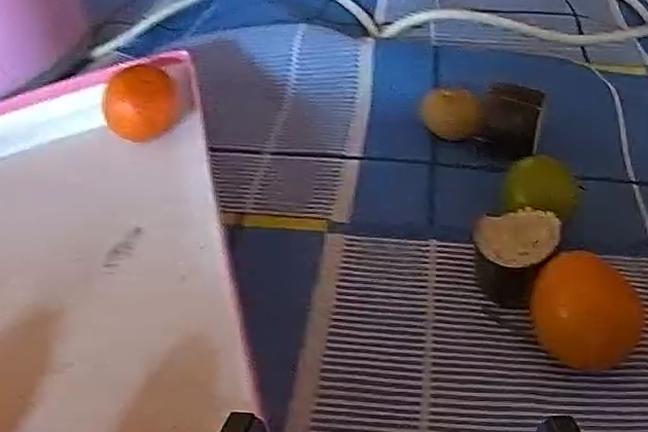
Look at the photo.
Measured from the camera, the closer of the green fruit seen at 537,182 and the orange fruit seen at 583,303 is the orange fruit.
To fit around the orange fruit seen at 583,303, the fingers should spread 0.039 metres.
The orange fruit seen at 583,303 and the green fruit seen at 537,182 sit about 0.064 metres from each other.
